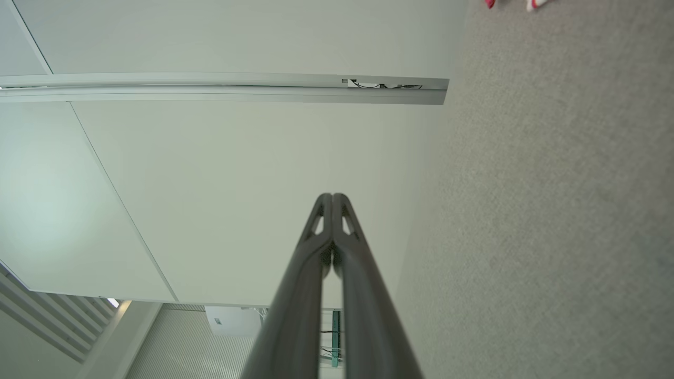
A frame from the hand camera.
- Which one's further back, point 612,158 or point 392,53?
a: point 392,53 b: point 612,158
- a: point 392,53
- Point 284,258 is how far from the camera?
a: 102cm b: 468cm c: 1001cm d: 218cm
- a: 102cm
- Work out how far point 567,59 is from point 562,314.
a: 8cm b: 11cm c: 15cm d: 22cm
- c: 15cm
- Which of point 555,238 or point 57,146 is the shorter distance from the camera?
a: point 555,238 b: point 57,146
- a: point 555,238
